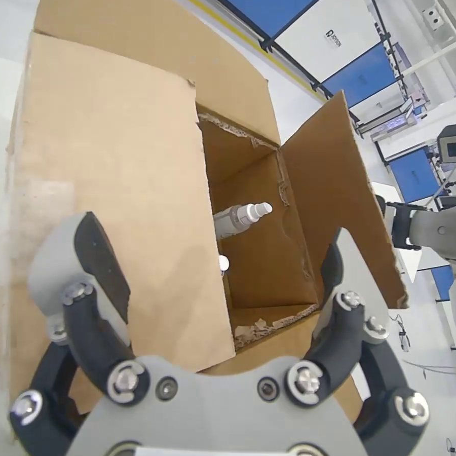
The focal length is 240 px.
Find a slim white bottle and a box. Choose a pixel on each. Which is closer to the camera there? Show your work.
Slim white bottle: pixel (235, 219), depth ≈ 32.9 cm
Box: pixel (157, 131), depth ≈ 19.3 cm
Comparison: 19.3 < 32.9
Answer: box
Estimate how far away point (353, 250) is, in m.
0.10
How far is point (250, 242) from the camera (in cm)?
39.4
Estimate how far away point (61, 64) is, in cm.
15.4
